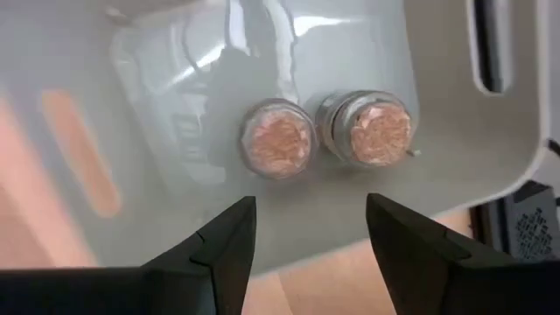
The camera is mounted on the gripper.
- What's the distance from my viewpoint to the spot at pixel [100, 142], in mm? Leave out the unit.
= 179
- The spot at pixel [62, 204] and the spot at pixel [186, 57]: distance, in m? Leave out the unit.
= 0.127
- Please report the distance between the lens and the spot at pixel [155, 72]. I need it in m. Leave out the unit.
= 0.171
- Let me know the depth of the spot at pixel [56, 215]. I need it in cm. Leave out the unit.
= 18.6
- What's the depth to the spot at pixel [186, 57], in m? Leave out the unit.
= 0.171
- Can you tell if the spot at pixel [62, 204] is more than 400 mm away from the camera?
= No.
